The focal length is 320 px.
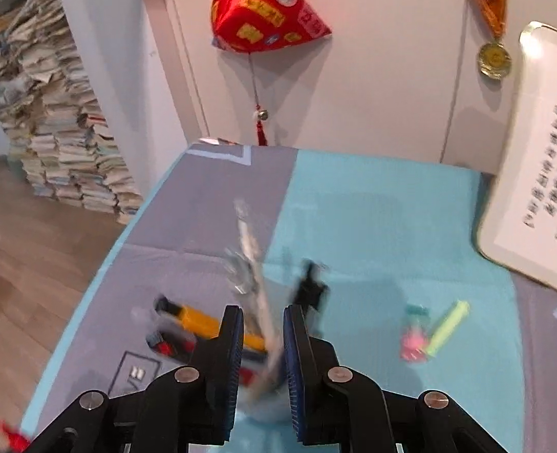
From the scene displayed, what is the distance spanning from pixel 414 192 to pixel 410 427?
0.319m

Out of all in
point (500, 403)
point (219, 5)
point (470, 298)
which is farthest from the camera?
point (219, 5)

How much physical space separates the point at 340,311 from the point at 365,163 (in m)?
0.207

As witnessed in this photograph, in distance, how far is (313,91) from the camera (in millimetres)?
560

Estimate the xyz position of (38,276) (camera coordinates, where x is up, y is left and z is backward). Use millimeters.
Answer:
(-195, 951, -978)

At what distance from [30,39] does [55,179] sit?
696mm

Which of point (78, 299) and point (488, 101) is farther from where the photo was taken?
point (78, 299)

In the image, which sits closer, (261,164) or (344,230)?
(344,230)

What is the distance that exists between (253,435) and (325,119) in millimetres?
556

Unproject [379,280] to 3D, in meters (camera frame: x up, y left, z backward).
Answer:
(-0.048, -0.092, -0.273)

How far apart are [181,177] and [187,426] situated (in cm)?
37.4

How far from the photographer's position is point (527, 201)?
9.05 inches

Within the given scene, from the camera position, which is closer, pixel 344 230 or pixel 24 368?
pixel 344 230

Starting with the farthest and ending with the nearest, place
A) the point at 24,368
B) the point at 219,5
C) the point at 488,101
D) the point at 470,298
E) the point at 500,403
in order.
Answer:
1. the point at 24,368
2. the point at 488,101
3. the point at 219,5
4. the point at 470,298
5. the point at 500,403

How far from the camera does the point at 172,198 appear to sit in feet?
1.232

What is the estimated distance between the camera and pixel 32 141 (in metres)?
1.007

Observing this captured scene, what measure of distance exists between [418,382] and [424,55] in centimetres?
49.0

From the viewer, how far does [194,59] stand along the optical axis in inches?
22.21

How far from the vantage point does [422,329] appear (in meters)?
0.228

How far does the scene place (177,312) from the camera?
14.8 cm

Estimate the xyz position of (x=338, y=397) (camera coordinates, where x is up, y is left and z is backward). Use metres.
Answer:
(-0.043, -0.016, -0.071)

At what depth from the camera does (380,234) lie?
1.009ft

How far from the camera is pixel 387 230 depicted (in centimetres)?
31.0
